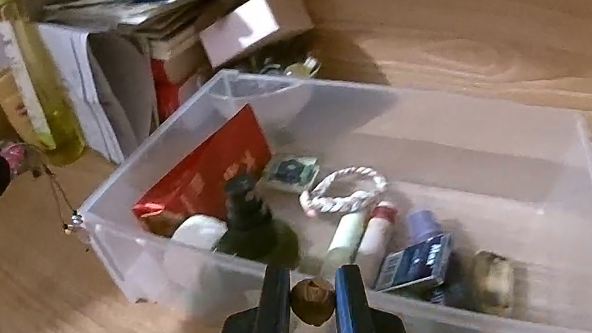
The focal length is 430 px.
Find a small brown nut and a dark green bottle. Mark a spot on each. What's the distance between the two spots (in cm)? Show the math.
Small brown nut: pixel (312, 296), depth ≈ 12.0 cm
Dark green bottle: pixel (254, 234), depth ≈ 18.3 cm
Difference across the image ≈ 2.6 cm
Depth difference = 18.3 − 12.0 = 6.3 cm
Straight-line distance = √(difference across the image² + depth difference²) = √(2.6² + 6.3²) = 6.8 cm
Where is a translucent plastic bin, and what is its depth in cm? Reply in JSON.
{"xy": [507, 175], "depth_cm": 27.3}
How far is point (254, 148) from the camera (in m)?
0.317
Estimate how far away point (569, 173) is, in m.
0.229
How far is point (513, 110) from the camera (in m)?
0.243
